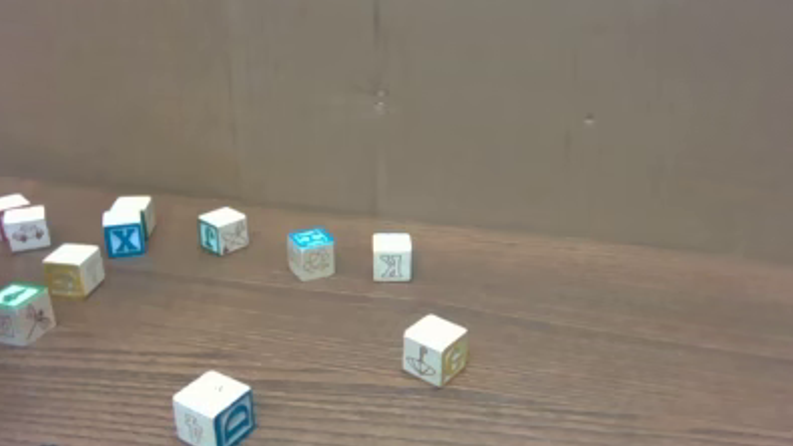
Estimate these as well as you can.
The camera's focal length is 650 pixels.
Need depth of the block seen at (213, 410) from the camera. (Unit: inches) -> 13.3 inches
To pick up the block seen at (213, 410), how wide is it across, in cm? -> 4.4 centimeters
